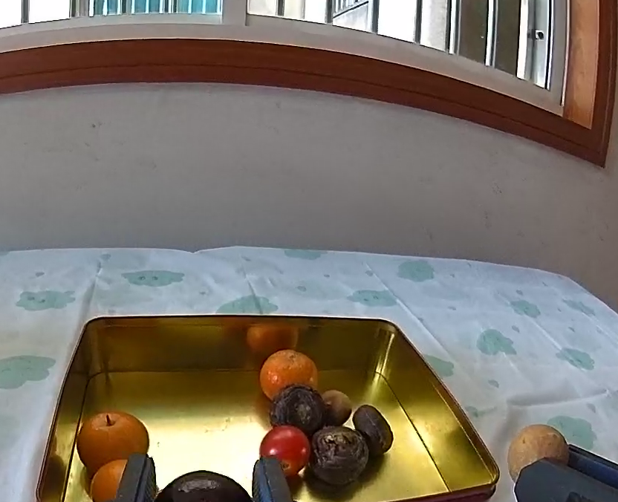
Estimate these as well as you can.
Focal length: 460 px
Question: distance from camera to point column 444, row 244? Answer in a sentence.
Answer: The distance from the camera to point column 444, row 244 is 32.0 in.

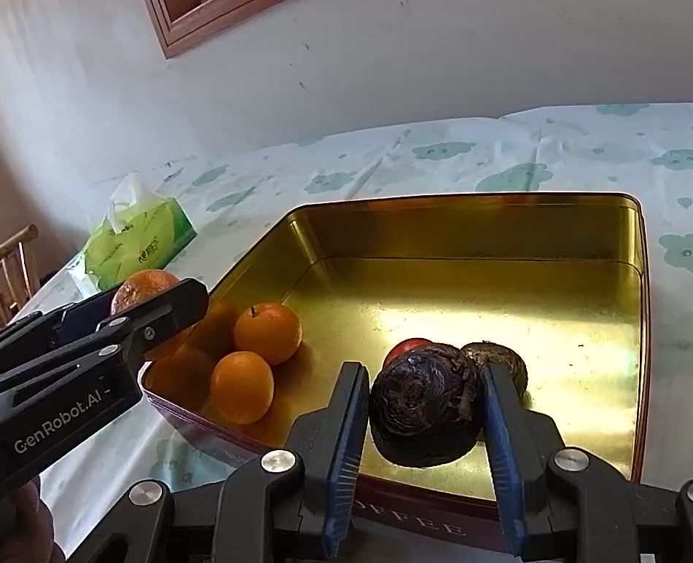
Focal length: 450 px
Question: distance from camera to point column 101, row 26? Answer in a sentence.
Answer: The distance from the camera to point column 101, row 26 is 35.0 in.

